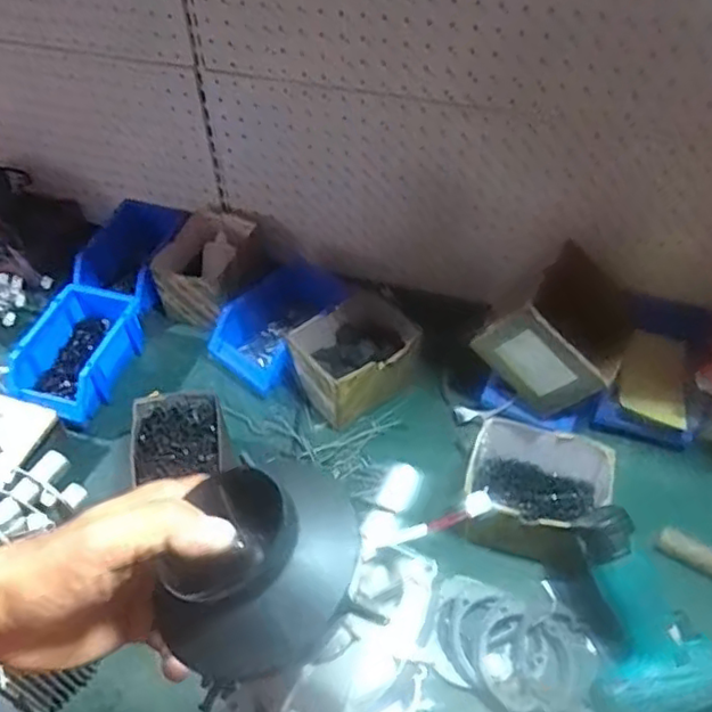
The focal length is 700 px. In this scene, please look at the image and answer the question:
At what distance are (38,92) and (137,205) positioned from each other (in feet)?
0.692

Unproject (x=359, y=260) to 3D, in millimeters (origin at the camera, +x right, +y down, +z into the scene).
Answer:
(5, -140, 1027)

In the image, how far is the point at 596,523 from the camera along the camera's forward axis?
0.656m

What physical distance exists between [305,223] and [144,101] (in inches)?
11.10

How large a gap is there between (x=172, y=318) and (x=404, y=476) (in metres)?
0.669

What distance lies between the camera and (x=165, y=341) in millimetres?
1028

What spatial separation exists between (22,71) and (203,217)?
335 millimetres

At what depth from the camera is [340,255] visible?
3.398 feet

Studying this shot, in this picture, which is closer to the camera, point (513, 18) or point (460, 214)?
point (513, 18)

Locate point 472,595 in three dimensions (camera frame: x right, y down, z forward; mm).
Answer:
(122, 251, 738)

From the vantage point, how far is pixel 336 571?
0.320 m

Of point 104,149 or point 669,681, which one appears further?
point 104,149

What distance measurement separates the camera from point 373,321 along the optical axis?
94.8cm

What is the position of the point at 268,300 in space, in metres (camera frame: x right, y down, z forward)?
(-0.123, -0.078, 0.988)

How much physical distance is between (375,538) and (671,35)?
1.905 ft

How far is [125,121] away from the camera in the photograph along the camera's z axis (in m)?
1.030

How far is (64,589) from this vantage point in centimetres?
30.9

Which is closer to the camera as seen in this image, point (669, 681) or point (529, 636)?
point (669, 681)

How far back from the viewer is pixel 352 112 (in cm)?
88.0

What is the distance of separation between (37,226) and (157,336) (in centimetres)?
35.1

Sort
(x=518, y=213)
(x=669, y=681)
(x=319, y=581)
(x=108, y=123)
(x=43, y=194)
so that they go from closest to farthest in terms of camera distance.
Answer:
(x=319, y=581) → (x=669, y=681) → (x=518, y=213) → (x=108, y=123) → (x=43, y=194)

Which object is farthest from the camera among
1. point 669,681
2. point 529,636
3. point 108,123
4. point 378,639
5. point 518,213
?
point 108,123

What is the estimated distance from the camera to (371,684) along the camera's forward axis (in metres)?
0.366
